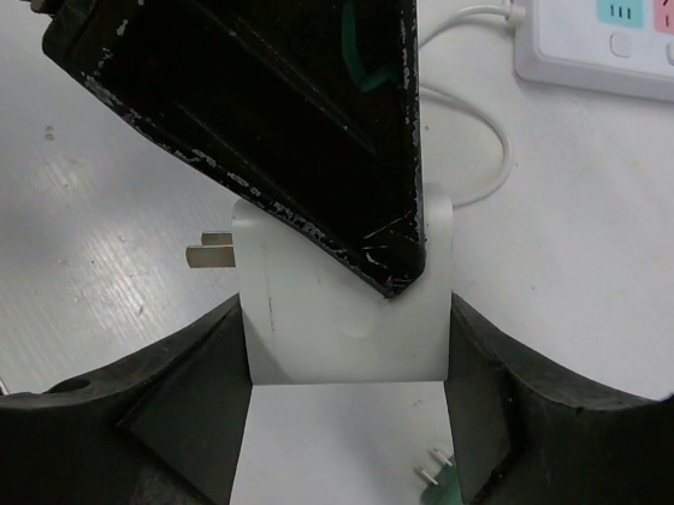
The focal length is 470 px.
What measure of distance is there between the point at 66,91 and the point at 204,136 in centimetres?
23.7

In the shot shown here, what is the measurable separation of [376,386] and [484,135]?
17.4 centimetres

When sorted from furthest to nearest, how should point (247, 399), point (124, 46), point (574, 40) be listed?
point (574, 40) > point (247, 399) > point (124, 46)

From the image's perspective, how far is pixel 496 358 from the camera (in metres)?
0.089

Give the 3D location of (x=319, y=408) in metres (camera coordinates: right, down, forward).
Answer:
(-0.010, 0.089, 0.272)

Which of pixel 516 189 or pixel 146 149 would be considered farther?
pixel 516 189

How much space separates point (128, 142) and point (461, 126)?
20.5 cm

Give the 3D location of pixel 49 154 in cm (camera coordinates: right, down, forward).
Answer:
(-16.2, -5.6, 27.4)

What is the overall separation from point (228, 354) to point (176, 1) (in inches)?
2.92

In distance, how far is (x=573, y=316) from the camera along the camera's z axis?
29.5 centimetres

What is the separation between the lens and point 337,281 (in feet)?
0.398

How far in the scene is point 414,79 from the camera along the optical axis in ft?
0.303

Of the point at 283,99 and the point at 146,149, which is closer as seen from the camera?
the point at 283,99

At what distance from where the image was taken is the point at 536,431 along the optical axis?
0.061 meters

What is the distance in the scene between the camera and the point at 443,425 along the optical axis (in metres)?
0.278

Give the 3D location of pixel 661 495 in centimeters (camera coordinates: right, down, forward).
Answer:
(2.9, 2.2, 4.0)

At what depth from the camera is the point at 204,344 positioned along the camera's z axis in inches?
3.99

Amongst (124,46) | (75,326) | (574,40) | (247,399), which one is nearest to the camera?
(124,46)

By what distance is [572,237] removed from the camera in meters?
0.302

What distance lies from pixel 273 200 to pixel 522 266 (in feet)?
0.774

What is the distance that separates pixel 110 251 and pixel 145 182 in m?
0.044

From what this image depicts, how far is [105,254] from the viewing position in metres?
0.271

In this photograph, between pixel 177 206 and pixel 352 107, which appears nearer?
pixel 352 107
